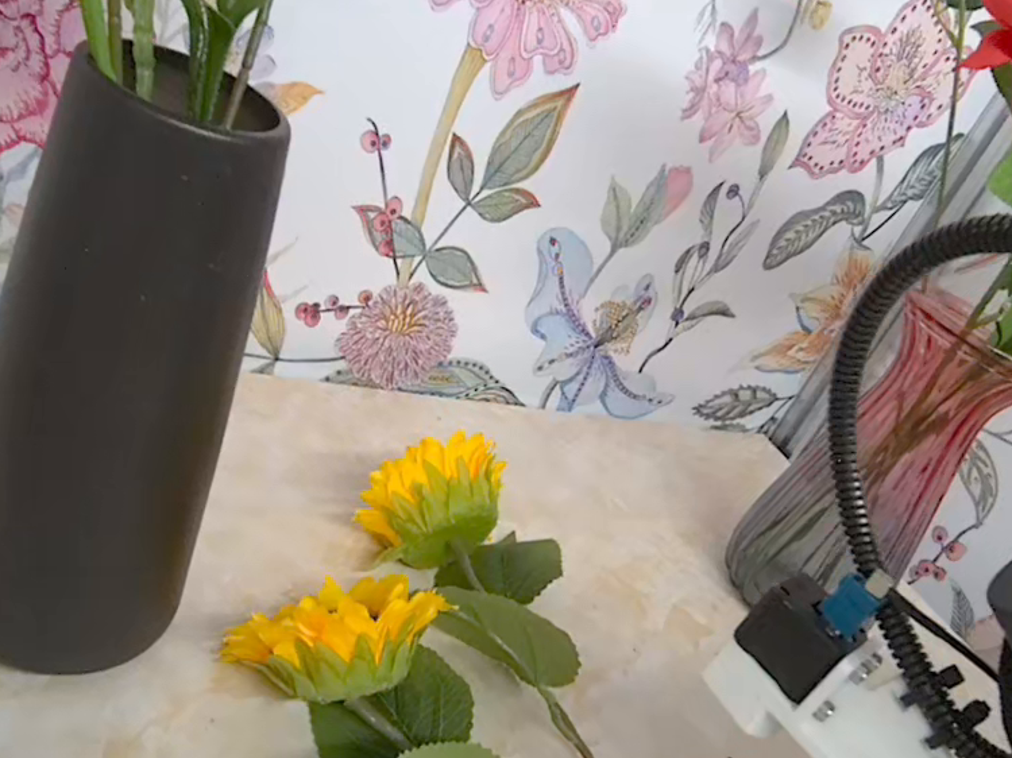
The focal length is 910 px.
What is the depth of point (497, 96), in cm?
57.3
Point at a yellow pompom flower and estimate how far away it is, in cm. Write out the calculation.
Location: (338, 642)
Edges: (224, 645), (422, 636)
Size in the image = √((422 - 224)² + (645 - 636)²) = 198 px
Real size ≈ 8.4 cm
Depth = focal length × real size / size in the image = 910 × 8.4 / 198 = 38.6 cm
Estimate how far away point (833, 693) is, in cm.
30.1
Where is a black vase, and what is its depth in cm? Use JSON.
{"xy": [122, 321], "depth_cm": 28.4}
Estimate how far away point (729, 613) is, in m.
0.592
